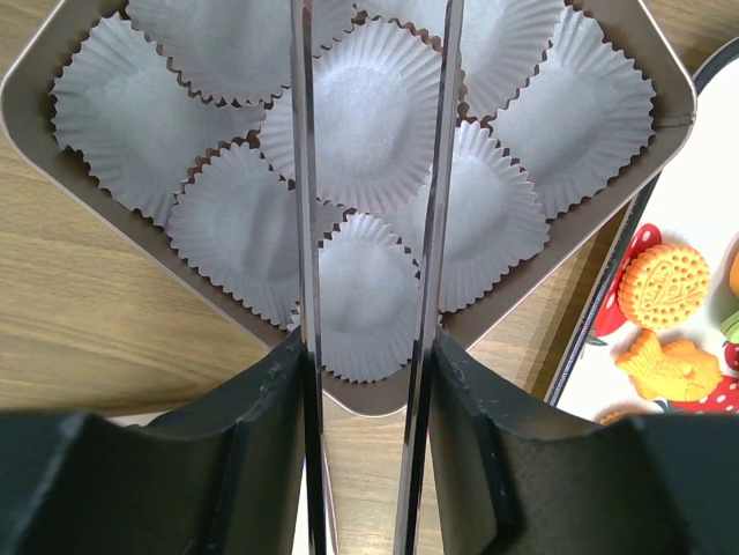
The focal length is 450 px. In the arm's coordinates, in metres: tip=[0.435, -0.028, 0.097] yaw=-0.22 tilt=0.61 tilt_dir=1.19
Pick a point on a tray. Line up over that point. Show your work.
Tray: at (27, 110)
Going straight down, the gripper lands at: (353, 279)
Offset right in the picture ≈ -0.112 m
Offset up in the picture ≈ 0.072 m
Picture right, in the arm's axes = (cos(yaw), sin(yaw)) = (cos(-0.22), sin(-0.22)) = (0.976, -0.218)
Picture up, in the arm's axes = (-sin(yaw), cos(yaw)) = (0.218, 0.976)
Move = offset right · picture right + offset up · picture up = -0.112 · (0.976, -0.218) + 0.072 · (0.218, 0.976) = (-0.094, 0.095) m
Goal = tip + move = (0.435, -0.028) + (-0.094, 0.095) = (0.341, 0.067) m
Length of the move = √((-0.094)² + 0.095²) = 0.134 m
Lined up already (within 0.02 m)? 0.134 ≥ 0.02, so no
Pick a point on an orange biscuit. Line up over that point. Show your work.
Orange biscuit: at (665, 282)
Going straight down, the gripper lands at: (353, 279)
Offset right in the picture ≈ 0.165 m
Offset up in the picture ≈ -0.008 m
Picture right, in the arm's axes = (cos(yaw), sin(yaw)) = (cos(-0.22), sin(-0.22)) = (0.976, -0.218)
Picture up, in the arm's axes = (-sin(yaw), cos(yaw)) = (0.218, 0.976)
Move = offset right · picture right + offset up · picture up = 0.165 · (0.976, -0.218) + (-0.008) · (0.218, 0.976) = (0.159, -0.044) m
Goal = tip + move = (0.435, -0.028) + (0.159, -0.044) = (0.594, -0.072) m
Length of the move = √(0.159² + (-0.044)²) = 0.165 m
Lined up already (within 0.02 m)? 0.165 ≥ 0.02, so no
